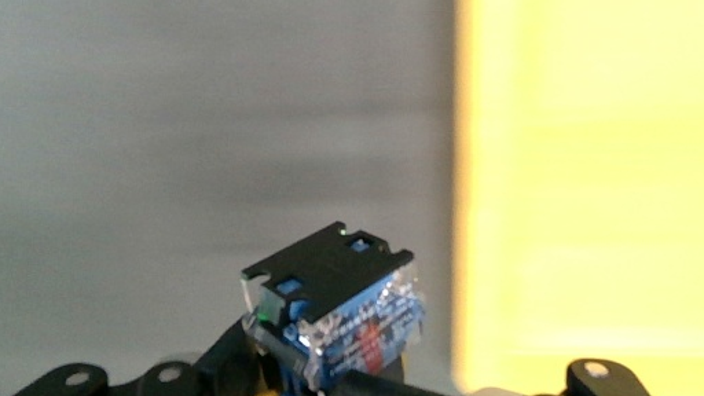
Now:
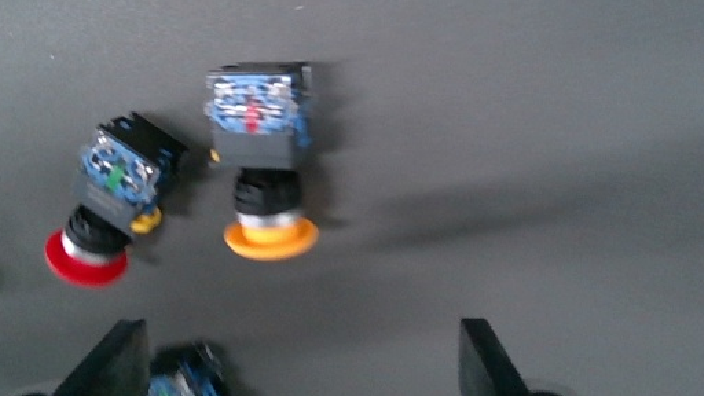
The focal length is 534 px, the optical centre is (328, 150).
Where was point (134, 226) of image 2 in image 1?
out of view
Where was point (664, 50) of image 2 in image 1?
[62, 33]
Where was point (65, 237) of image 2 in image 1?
out of view
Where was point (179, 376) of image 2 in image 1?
out of view
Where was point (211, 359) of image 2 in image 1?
out of view
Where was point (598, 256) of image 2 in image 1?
[54, 165]
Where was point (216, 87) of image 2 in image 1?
out of view
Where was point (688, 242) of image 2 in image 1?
[106, 164]
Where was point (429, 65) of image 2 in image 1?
out of view
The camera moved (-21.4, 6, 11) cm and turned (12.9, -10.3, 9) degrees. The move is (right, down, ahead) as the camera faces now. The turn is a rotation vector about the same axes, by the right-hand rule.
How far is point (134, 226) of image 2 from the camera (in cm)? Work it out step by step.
In image 1: out of view, so can't triangulate
Estimated depth ≈ 23.7 cm
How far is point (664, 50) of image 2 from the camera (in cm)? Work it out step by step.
In image 1: (62, 33)
Lens distortion: small
Without the rotation = (62, 33) rotated by (-12.9, 10.3, -9) degrees = (171, 191)
Disparity in x = 171 - 664 = -493 px
Pixels from centre = 171 - 328 = -157 px
Depth = (focal length * move right - pixels from centre * move ahead) / disparity = (534 * (-21.4) - (-157) * 11) / (-493) = (-11427.6 - (-1727)) / (-493) = -9700.6 / (-493) = 19.7 cm
